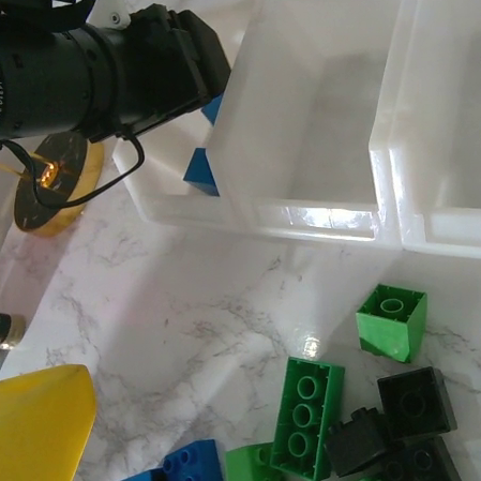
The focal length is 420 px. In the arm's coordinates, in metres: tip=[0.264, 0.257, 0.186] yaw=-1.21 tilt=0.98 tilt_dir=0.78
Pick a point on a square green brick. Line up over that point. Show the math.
Square green brick: at (247, 464)
Where the gripper would land: (466, 410)
Gap right in the image ≈ -0.120 m
Gap up in the image ≈ -0.029 m
Image right, in the arm's axes = (cos(yaw), sin(yaw)) = (cos(-1.21), sin(-1.21)) = (0.353, -0.936)
Image up, in the arm's axes = (-sin(yaw), cos(yaw)) = (0.936, 0.353)
Move = gap right × image right + gap up × image up = -0.120 × (0.353, -0.936) + (-0.029) × (0.936, 0.353) = (-0.070, 0.102) m
New position = tip + move = (0.264, 0.257) + (-0.070, 0.102) = (0.194, 0.359) m
Length of the move = √((-0.070)² + 0.102²) = 0.124 m
Lined up already (within 0.02 m)? 0.124 ≥ 0.02, so no
